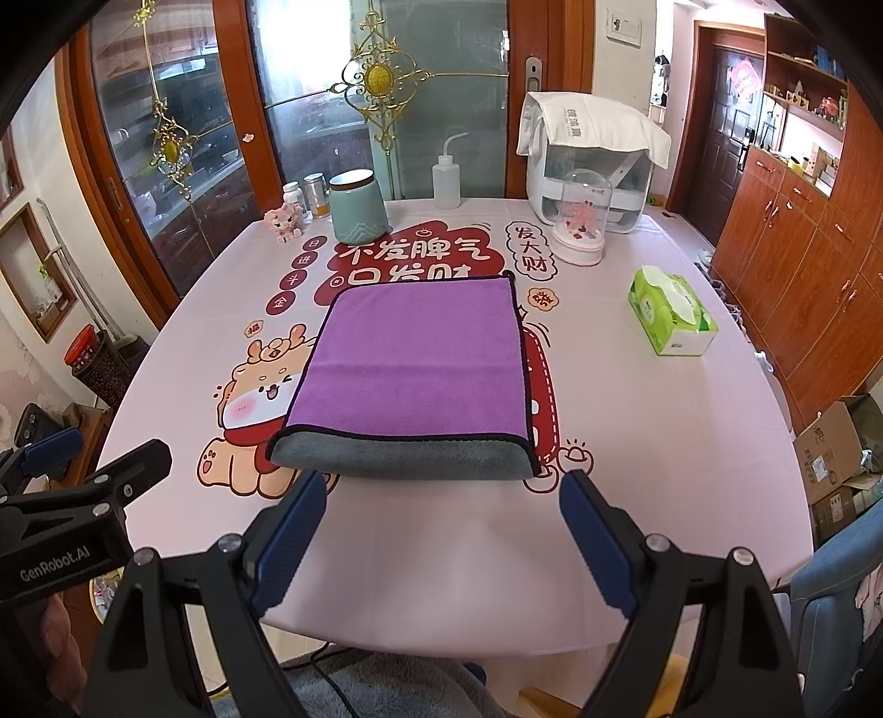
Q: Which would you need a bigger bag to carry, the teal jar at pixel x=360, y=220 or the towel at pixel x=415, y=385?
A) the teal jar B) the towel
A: B
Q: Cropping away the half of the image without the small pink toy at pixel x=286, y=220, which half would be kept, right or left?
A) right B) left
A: B
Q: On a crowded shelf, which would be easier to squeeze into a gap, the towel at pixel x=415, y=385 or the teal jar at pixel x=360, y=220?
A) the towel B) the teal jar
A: B
